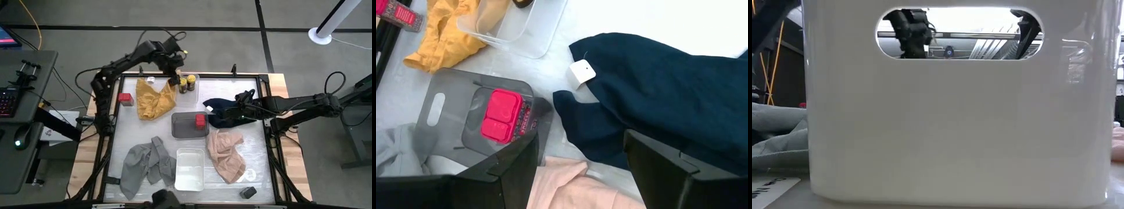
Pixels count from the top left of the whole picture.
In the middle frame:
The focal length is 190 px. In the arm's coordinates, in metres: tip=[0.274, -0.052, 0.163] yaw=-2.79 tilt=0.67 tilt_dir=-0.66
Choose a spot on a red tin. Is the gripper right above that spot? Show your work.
Red tin: at (501, 115)
Where the gripper would land: (618, 140)
Gap right in the picture: about -0.132 m
Gap up in the picture: about 0.030 m
Picture right, in the arm's axes = (cos(yaw), sin(yaw)) = (cos(-2.79), sin(-2.79)) = (-0.939, -0.344)
Picture up, in the arm's axes = (-sin(yaw), cos(yaw)) = (0.344, -0.939)
Move = gap right * picture right + gap up * picture up = -0.132 * (-0.939, -0.344) + 0.030 * (0.344, -0.939) = (0.134, 0.017) m
Target = tip + move = (0.274, -0.052) + (0.134, 0.017) = (0.408, -0.035) m
Distance to move = sqrt(0.134^2 + 0.017^2) = 0.135 m
Lined up (within 0.02 m)? 0.135 >= 0.02, so no
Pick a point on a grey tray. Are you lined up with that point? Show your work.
Grey tray: at (445, 99)
Where the gripper would land: (618, 140)
Gap right in the picture: about -0.284 m
Gap up in the picture: about 0.069 m
Picture right, in the arm's axes = (cos(yaw), sin(yaw)) = (cos(-2.79), sin(-2.79)) = (-0.939, -0.344)
Picture up, in the arm's axes = (-sin(yaw), cos(yaw)) = (0.344, -0.939)
Move = gap right * picture right + gap up * picture up = -0.284 * (-0.939, -0.344) + 0.069 * (0.344, -0.939) = (0.290, 0.033) m
Target = tip + move = (0.274, -0.052) + (0.290, 0.033) = (0.564, -0.019) m
Distance to move = sqrt(0.290^2 + 0.033^2) = 0.292 m
Lined up (within 0.02 m)? 0.292 >= 0.02, so no
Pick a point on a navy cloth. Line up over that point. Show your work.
Navy cloth: at (655, 92)
Where the gripper would land: (618, 140)
Gap right in the picture: about 0.052 m
Gap up in the picture: about 0.065 m
Picture right, in the arm's axes = (cos(yaw), sin(yaw)) = (cos(-2.79), sin(-2.79)) = (-0.939, -0.344)
Picture up, in the arm's axes = (-sin(yaw), cos(yaw)) = (0.344, -0.939)
Move = gap right * picture right + gap up * picture up = 0.052 * (-0.939, -0.344) + 0.065 * (0.344, -0.939) = (-0.026, -0.079) m
Target = tip + move = (0.274, -0.052) + (-0.026, -0.079) = (0.248, -0.131) m
Distance to move = sqrt((-0.026)^2 + (-0.079)^2) = 0.083 m
Lined up before the move (within 0.02 m)? 0.083 >= 0.02, so no
